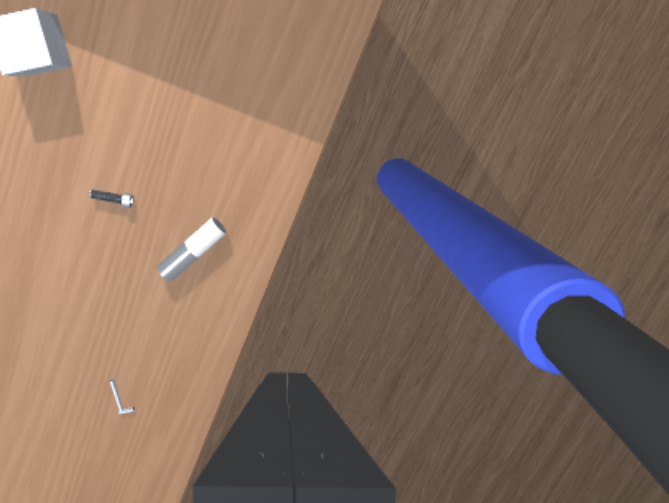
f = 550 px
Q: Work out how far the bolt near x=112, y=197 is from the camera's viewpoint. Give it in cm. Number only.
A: 43.8
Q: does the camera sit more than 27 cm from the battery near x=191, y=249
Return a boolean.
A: true
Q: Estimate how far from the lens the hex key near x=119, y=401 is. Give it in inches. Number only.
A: 19.6
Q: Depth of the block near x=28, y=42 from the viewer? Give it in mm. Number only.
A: 372
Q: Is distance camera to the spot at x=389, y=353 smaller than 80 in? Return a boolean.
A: true
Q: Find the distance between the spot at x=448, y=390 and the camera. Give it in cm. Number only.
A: 144.2
